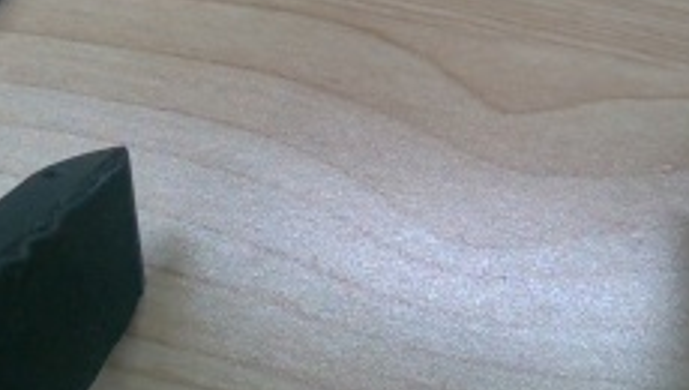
Query: Find the depth of pixel <274, 55>. Use a full sentence.
Result: The estimated depth of pixel <274, 55> from the camera is 11.4 centimetres.
Query: Does pixel <268, 235> sit beyond the 20 centimetres mark from the camera?
Result: no
Query: Is pixel <429, 367> nearer to the point the photo was taken from than pixel <160, 55>?
Result: yes
